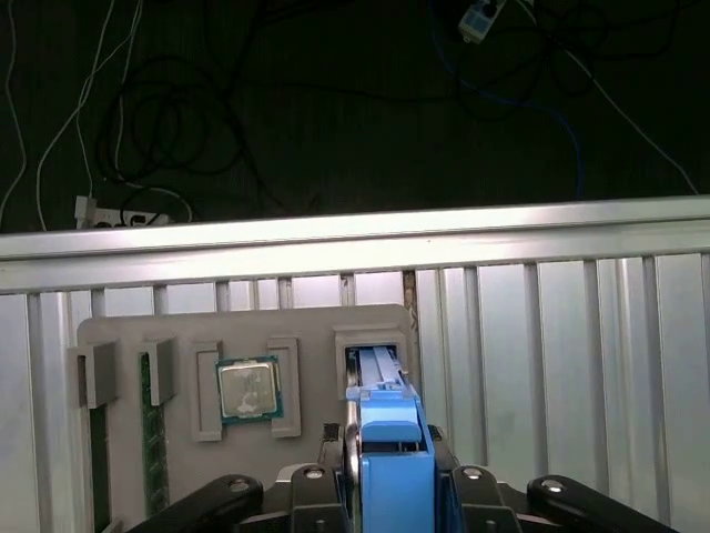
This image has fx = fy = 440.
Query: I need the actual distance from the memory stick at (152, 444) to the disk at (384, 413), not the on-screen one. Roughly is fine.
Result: Approx. 185mm.
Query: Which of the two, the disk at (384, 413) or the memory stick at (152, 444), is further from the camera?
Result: The memory stick.
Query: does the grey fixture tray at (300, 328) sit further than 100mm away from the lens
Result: Yep.
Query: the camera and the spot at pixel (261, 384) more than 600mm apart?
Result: Nope.
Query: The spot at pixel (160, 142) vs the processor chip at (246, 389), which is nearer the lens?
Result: The processor chip at (246, 389).
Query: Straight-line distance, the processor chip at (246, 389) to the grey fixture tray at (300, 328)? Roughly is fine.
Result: Approx. 48mm.
